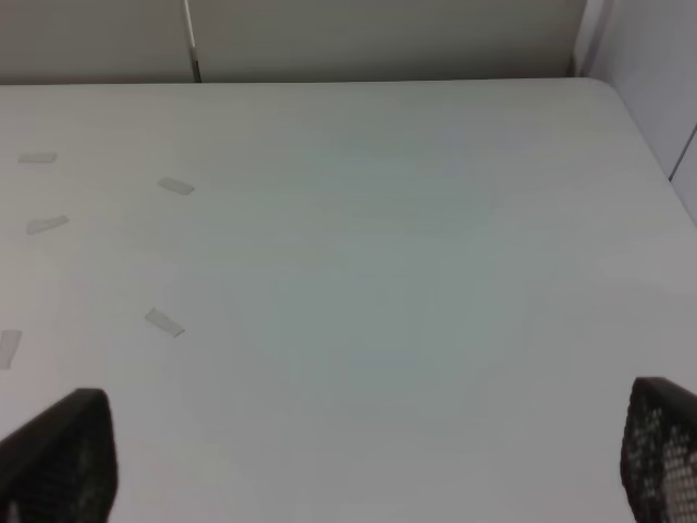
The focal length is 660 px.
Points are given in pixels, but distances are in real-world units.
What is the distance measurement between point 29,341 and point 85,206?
0.138 metres

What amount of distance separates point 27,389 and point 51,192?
198 mm

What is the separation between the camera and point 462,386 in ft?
1.414

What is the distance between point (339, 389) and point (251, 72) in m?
0.418

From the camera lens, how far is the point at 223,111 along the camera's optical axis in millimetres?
647

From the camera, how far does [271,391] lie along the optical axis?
42.5cm

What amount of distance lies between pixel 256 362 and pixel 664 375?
0.269m

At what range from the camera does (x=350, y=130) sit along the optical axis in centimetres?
62.7

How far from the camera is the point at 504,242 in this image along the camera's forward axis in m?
0.523

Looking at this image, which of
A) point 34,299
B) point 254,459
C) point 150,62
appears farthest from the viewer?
point 150,62

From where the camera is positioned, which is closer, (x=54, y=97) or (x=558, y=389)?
(x=558, y=389)

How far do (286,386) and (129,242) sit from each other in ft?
0.606

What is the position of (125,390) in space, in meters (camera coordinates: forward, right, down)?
(0.424, -0.143, 0.081)

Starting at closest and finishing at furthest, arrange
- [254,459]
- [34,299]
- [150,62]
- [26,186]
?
[254,459], [34,299], [26,186], [150,62]

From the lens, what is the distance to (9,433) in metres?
0.404

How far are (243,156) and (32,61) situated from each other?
273mm

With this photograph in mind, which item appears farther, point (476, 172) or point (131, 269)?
point (476, 172)

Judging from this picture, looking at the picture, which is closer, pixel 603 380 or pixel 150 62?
pixel 603 380

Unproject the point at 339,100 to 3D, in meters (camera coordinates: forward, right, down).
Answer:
(0.661, -0.012, -0.161)

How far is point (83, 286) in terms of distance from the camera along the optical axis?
48.5 cm

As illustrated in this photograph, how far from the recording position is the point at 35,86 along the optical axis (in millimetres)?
671

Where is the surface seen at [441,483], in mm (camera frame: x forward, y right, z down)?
(387, 52, 127)

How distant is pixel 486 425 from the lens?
0.412 m
